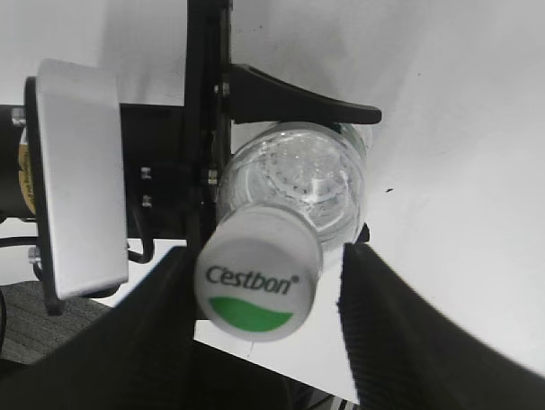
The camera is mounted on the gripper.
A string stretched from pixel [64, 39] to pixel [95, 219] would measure 0.209 metres.
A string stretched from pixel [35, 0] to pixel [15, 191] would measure 0.158 metres.
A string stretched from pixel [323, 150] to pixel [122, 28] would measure 0.185 metres.
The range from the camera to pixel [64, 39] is 0.290 metres.
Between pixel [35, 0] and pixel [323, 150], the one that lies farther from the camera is pixel [35, 0].
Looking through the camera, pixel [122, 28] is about 0.278 metres away.
